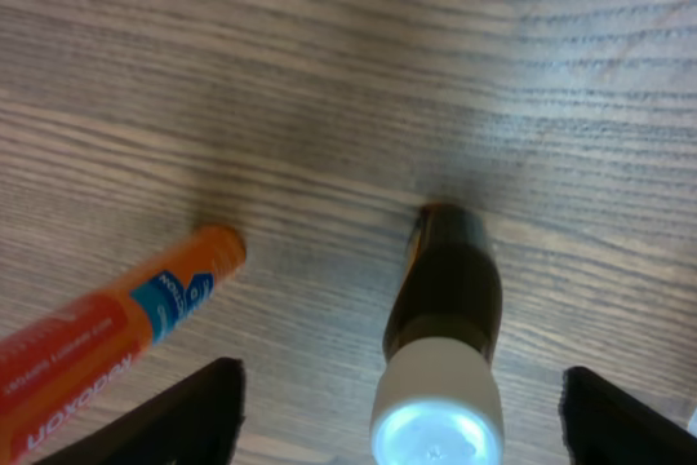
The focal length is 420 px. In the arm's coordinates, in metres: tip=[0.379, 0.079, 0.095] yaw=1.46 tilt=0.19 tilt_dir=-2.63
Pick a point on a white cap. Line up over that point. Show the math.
White cap: at (435, 413)
Going straight down, the gripper lands at: (397, 382)
Gap right in the image ≈ 0.009 m
Gap up in the image ≈ 0.002 m
Image right, in the arm's axes = (cos(yaw), sin(yaw)) = (cos(1.46), sin(1.46)) = (0.111, 0.994)
Image up, in the arm's axes = (-sin(yaw), cos(yaw)) = (-0.994, 0.111)
Move = gap right * image right + gap up * image up = 0.009 * (0.111, 0.994) + 0.002 * (-0.994, 0.111) = (-0.001, 0.009) m
Goal = tip + move = (0.379, 0.079) + (-0.001, 0.009) = (0.378, 0.088) m
Length of the move = sqrt((-0.001)^2 + 0.009^2) = 0.009 m
Lined up already (within 0.02 m)? 0.009 < 0.02, so yes
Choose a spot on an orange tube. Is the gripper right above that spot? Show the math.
Orange tube: at (54, 363)
Going straight down, the gripper lands at: (397, 382)
Gap right in the image ≈ -0.090 m
Gap up in the image ≈ -0.005 m (as if seen from straight overhead; perspective puts the point's pixel above the landing spot)
Image right, in the arm's axes = (cos(yaw), sin(yaw)) = (cos(1.46), sin(1.46)) = (0.111, 0.994)
Image up, in the arm's axes = (-sin(yaw), cos(yaw)) = (-0.994, 0.111)
Move = gap right * image right + gap up * image up = -0.090 * (0.111, 0.994) + (-0.005) * (-0.994, 0.111) = (-0.005, -0.090) m
Goal = tip + move = (0.379, 0.079) + (-0.005, -0.090) = (0.374, -0.011) m
Length of the move = sqrt((-0.005)^2 + (-0.090)^2) = 0.090 m
Lined up (within 0.02 m)? 0.090 >= 0.02, so no
